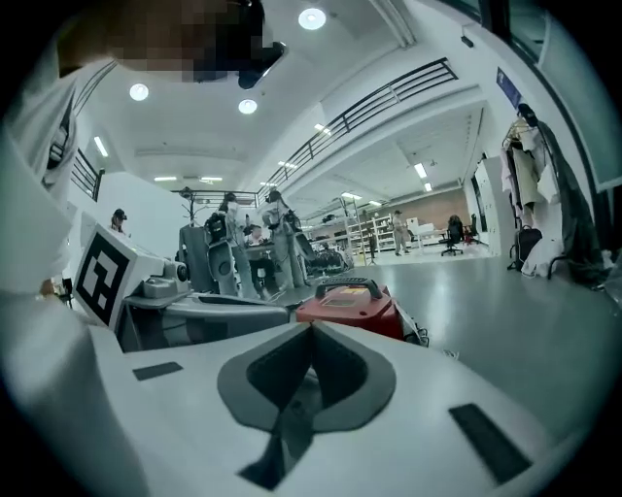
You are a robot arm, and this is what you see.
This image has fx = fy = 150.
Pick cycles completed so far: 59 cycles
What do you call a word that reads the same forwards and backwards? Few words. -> A palindrome
From the camera, how far is the spot at pixel (x=289, y=287)? -> 2.09 metres.
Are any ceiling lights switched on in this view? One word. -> Yes
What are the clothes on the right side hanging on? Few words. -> A clothes rack
Depth estimate for the point at pixel (x=349, y=301), please. -> 0.28 metres.
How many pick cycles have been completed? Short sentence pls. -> 59 cycles have been completed so far.
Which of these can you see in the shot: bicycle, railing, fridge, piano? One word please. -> Railing
Judging from the image, how far is the point at pixel (x=349, y=301) from the spot at pixel (x=289, y=287)? -> 1.91 metres.
